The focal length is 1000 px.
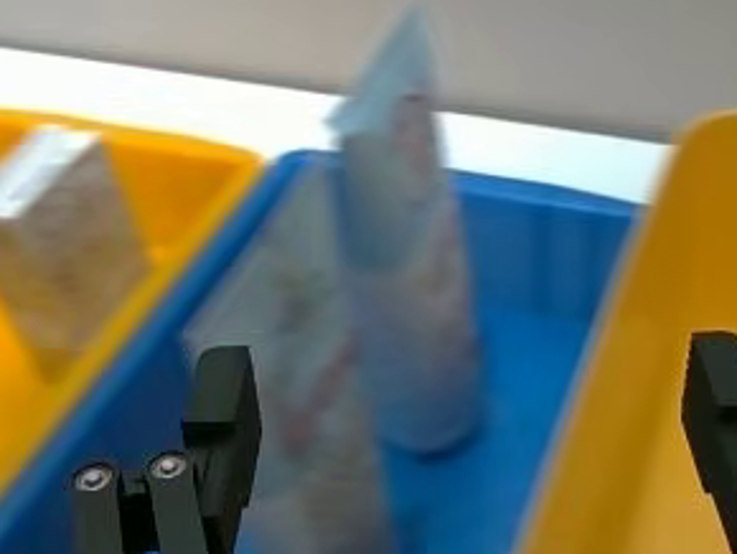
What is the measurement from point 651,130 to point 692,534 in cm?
27.8

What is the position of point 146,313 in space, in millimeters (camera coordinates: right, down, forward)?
(-86, 14, 397)

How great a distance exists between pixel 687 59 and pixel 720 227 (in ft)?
0.545

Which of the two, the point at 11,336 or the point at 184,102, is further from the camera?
the point at 184,102

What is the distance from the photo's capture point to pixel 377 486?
0.321 metres

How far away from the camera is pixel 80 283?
1.428 ft

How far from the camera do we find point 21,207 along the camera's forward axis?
0.399 m

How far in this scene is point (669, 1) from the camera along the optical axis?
0.516 metres

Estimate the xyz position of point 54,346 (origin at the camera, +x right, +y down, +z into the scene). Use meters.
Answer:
(-0.137, 0.031, 0.448)

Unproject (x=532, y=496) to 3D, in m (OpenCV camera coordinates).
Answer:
(0.066, 0.088, 0.397)

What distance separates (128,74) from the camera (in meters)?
0.693

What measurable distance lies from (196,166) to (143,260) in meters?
0.052

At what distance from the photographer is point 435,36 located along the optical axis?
59.0cm

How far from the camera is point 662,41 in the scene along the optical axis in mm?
534

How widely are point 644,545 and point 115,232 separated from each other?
0.260 meters

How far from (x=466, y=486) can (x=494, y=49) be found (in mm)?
281

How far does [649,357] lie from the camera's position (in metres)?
0.373

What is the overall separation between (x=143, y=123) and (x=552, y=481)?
0.458m

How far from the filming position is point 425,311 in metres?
0.354
